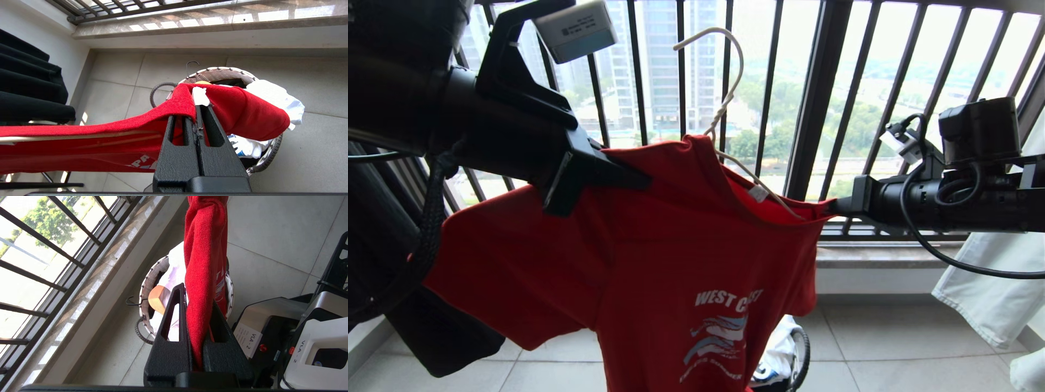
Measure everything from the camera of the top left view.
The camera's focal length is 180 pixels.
**Which one is deeper in the image, the spot at pixel (236, 81) or the spot at pixel (254, 89)?**
the spot at pixel (236, 81)

**how far apart the spot at pixel (257, 149) and the spot at pixel (254, 89)**
6.7 inches

**Of the two, the spot at pixel (37, 101) and the spot at pixel (294, 115), which one is farther back?**
the spot at pixel (37, 101)

**what is distance of the spot at pixel (257, 149) to the camera**
18.3 inches

**How far into the scene is the spot at pixel (37, 95), counting from the camera?**
23.4 inches

**Determine the distance from the spot at pixel (37, 101) to the spot at pixel (236, 81).**
26.2 inches

